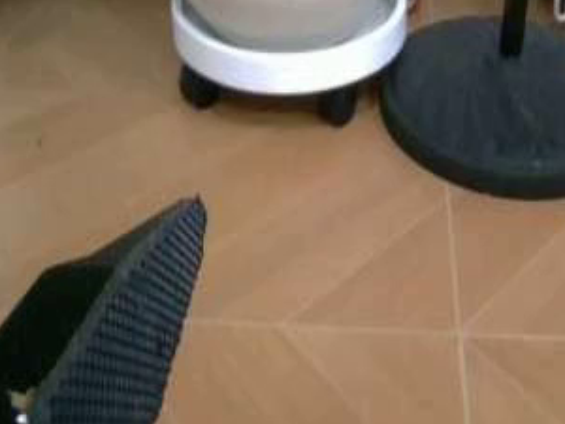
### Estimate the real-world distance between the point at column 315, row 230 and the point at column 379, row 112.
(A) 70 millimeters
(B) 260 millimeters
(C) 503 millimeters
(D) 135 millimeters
(B)

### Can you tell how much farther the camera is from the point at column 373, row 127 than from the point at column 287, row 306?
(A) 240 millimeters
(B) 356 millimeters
(A)

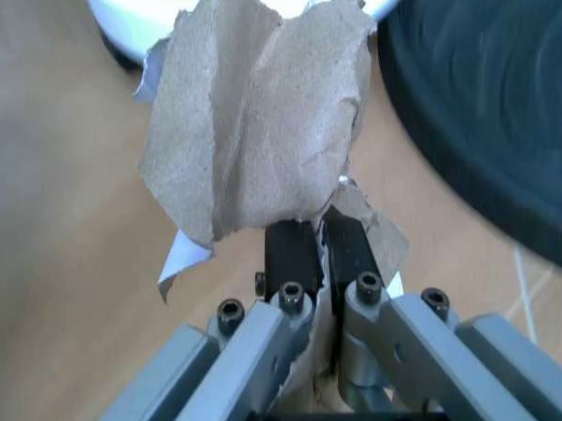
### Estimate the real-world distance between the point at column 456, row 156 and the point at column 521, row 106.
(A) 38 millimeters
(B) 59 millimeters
(B)

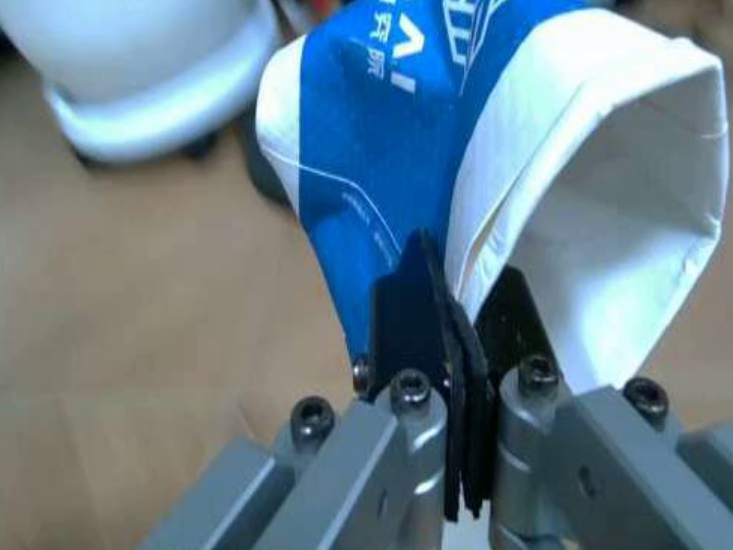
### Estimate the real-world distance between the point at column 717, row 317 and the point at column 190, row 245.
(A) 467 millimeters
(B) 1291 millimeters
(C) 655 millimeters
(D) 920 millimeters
(C)

